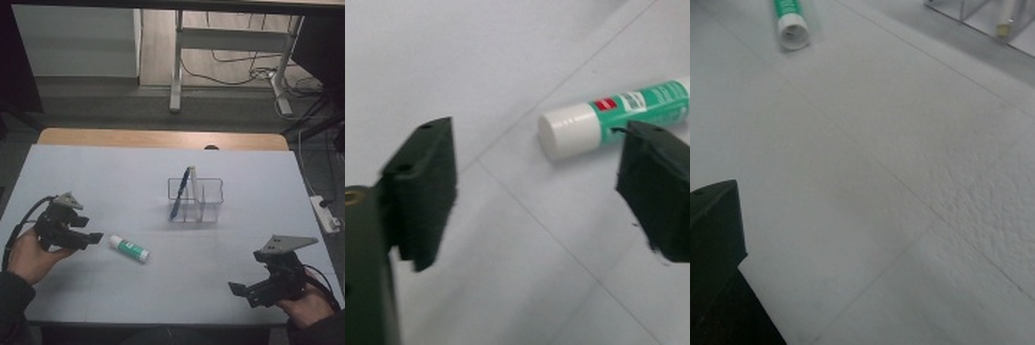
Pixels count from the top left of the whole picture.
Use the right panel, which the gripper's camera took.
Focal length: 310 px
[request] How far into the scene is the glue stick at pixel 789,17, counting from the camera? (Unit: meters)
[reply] approx. 0.257 m
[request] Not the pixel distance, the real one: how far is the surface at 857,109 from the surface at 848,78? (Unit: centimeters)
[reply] approx. 3.3 cm
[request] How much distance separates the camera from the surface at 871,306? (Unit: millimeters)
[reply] approx. 168 mm
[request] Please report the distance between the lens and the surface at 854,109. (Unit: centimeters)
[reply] approx. 23.0 cm
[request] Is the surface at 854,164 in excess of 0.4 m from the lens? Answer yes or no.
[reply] no
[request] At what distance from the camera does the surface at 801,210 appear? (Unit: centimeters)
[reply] approx. 20.1 cm
